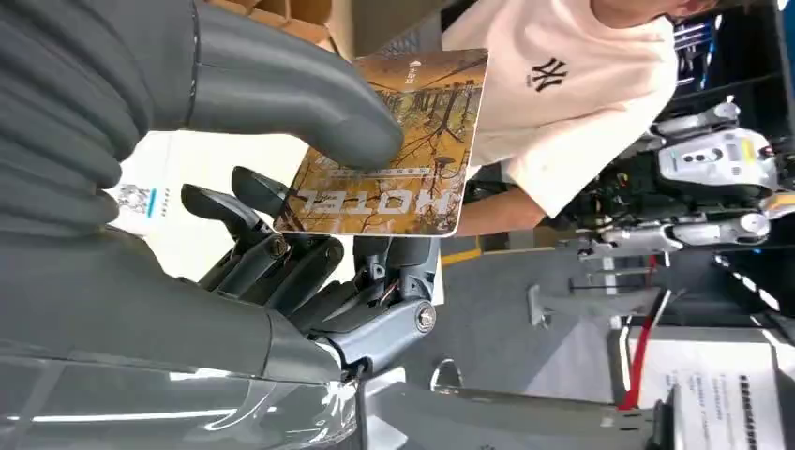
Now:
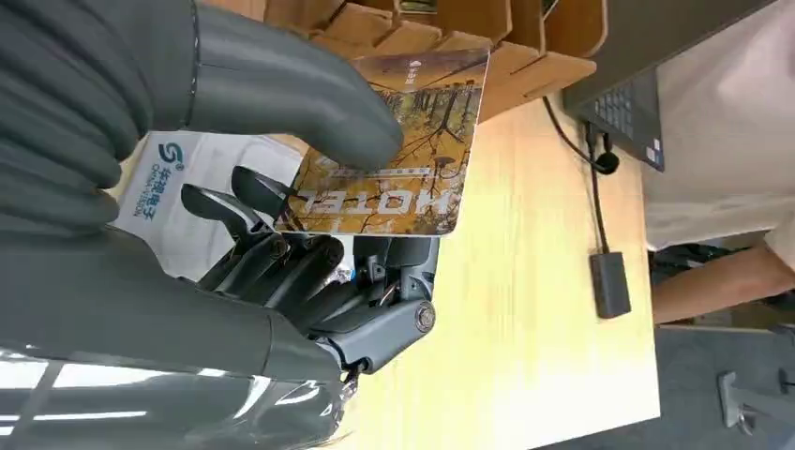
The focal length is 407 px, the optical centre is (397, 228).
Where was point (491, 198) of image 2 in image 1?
[293, 139]
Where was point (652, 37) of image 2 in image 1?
[410, 10]
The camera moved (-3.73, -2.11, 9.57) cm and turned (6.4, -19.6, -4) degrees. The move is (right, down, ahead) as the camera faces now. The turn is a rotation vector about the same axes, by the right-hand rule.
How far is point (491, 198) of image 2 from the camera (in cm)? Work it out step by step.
In image 1: (293, 139)
Lens distortion: small
Corrected for the turn = (293, 139) rotated by (-6.4, 19.6, 4) degrees = (440, 186)
Shift in x = 440 - 491 = -51 px
Pixels from centre = 440 - 397 = 43 px
Depth = (focal length · move right - pixels from centre · move ahead) / shift = (407 · (-3.73) - 43 · 9.57) / (-51) = (-1518.11 - 411.51) / (-51) = -1929.62 / (-51) = 37.8 cm
